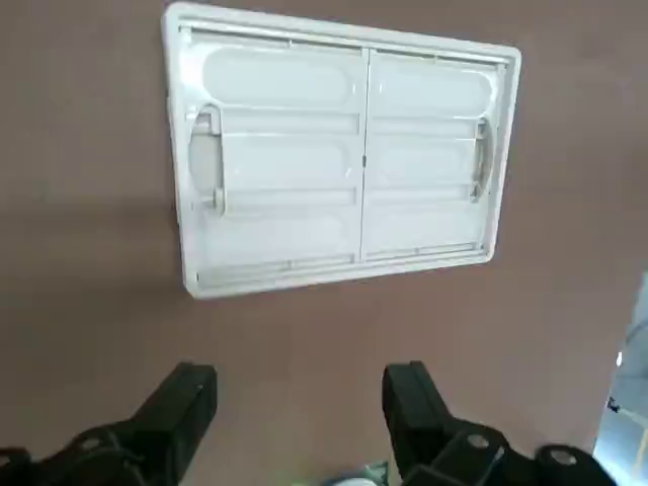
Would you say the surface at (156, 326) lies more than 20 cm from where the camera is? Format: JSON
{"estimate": true}

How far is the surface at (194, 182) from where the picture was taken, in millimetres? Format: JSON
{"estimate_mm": 399}

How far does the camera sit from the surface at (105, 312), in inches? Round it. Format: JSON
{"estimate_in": 17}

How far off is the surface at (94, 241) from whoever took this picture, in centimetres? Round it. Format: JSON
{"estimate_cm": 40}

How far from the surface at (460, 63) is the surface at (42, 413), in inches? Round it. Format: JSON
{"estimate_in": 25}

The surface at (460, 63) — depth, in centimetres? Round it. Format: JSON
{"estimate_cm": 48}

